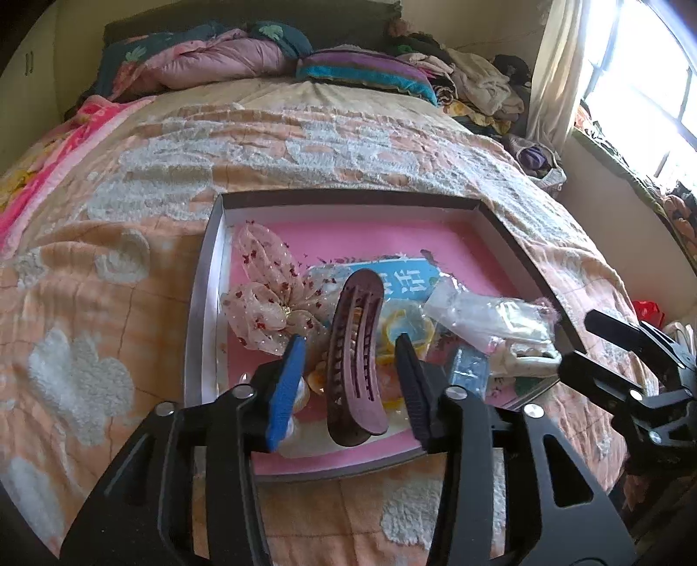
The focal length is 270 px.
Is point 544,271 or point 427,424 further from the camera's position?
point 544,271

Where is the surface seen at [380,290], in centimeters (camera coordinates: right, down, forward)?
(2.2, 0.8, 17.7)

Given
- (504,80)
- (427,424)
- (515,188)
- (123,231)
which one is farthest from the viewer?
(504,80)

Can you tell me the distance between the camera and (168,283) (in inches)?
7.29

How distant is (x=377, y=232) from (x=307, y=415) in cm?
18.4

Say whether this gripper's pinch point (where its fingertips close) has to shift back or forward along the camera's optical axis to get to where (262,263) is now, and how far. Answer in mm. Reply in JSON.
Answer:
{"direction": "forward", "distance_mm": 40}

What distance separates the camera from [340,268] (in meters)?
0.217

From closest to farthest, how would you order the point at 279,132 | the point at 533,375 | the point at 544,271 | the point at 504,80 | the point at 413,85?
the point at 533,375
the point at 544,271
the point at 279,132
the point at 413,85
the point at 504,80

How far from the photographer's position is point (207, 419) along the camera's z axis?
0.068m

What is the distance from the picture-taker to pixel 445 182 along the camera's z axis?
0.389 metres

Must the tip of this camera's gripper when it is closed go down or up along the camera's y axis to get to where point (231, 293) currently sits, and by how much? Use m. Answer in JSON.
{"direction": "up", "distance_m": 0.026}

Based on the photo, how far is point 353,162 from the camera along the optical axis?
0.374 metres

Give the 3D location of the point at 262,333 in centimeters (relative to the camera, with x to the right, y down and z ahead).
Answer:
(-4.7, 3.1, 14.1)

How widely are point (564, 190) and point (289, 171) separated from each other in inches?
71.14

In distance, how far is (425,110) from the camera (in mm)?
779

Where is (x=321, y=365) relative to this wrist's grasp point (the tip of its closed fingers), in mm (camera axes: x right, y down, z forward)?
(-15, 16, 18)

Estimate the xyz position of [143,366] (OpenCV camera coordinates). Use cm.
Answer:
(-14.2, 6.2, 14.0)

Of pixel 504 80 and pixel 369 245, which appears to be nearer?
pixel 369 245

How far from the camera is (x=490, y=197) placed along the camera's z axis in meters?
0.386

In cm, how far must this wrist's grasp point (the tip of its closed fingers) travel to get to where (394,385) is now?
5.0

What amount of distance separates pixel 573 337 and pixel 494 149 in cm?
61.4

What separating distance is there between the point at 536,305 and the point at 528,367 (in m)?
0.052

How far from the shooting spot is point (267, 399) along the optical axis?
75 mm

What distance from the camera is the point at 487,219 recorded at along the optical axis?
0.290m

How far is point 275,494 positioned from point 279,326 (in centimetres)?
10.3

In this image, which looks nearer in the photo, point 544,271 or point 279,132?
point 544,271

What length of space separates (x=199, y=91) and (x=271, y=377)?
3.515 feet
